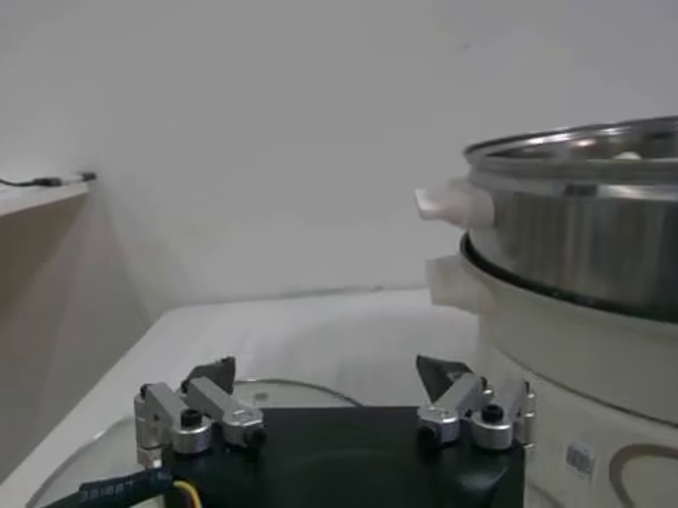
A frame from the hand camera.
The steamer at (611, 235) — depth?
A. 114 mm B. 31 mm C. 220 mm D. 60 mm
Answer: C.
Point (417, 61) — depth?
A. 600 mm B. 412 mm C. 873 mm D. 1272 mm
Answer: A.
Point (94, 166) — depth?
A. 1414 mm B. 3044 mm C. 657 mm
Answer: C.
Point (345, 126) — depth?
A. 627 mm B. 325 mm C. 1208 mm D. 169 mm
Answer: A.
